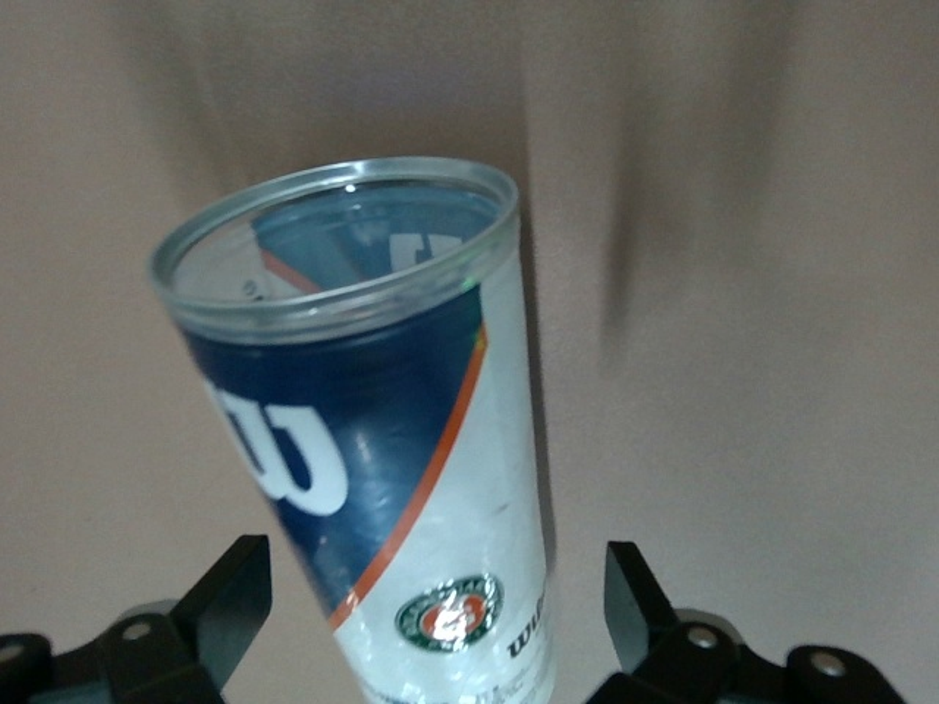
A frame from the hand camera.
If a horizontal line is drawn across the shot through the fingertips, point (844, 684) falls below it.
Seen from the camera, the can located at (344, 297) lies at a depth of 0.088 metres.
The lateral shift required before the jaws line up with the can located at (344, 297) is 0.010 metres to the left.
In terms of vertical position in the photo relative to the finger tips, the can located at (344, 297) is further up.
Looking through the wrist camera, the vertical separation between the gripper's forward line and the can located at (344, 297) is 0.078 metres up.
